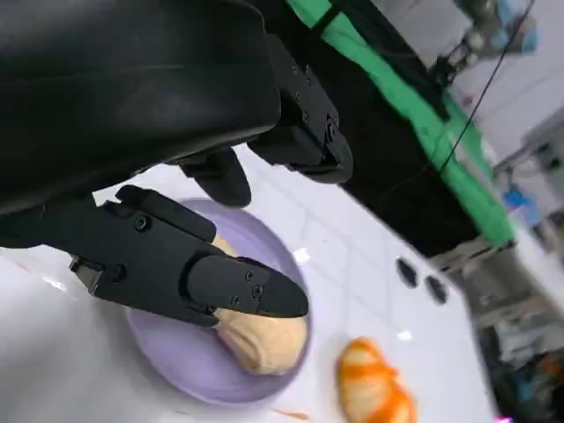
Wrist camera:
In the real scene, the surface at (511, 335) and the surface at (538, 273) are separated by 823 millimetres, point to point.
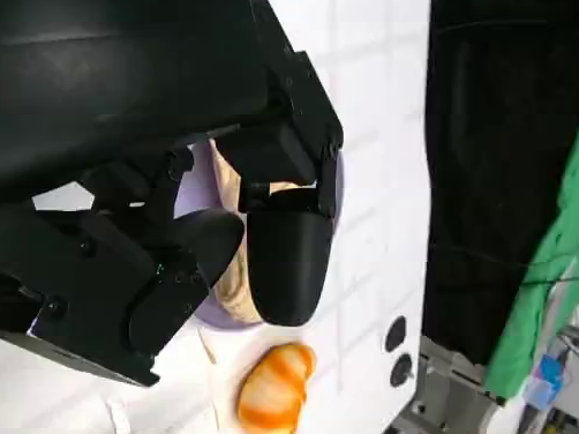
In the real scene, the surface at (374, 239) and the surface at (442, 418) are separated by 1858 millimetres, point to point.
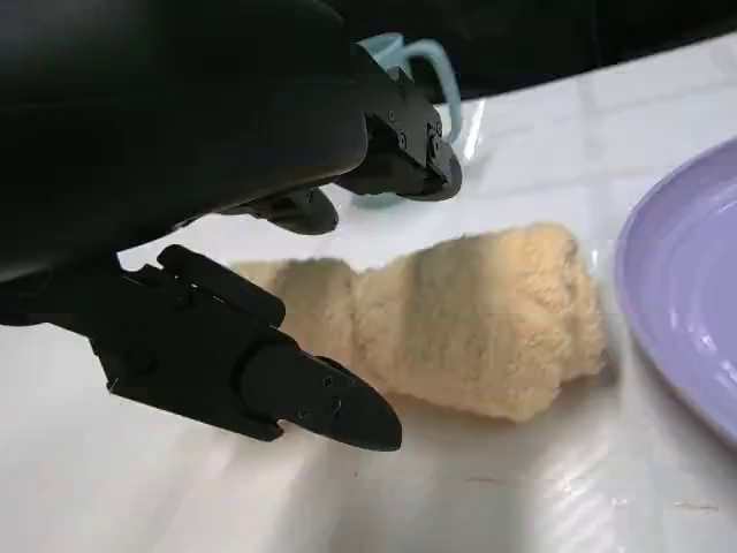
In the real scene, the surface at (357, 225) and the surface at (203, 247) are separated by 177 millimetres, point to point.
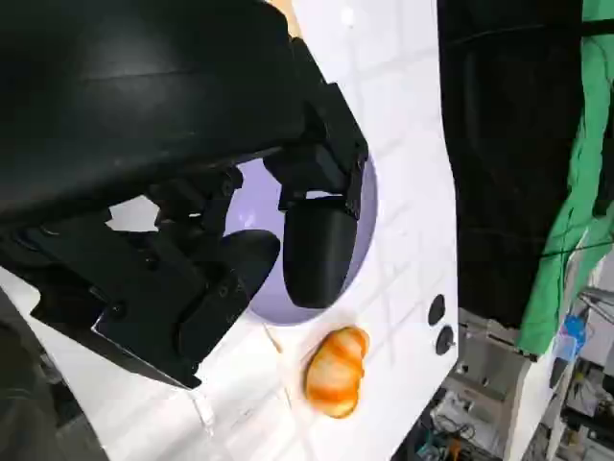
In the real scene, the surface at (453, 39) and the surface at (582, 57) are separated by 247 millimetres, point to point.
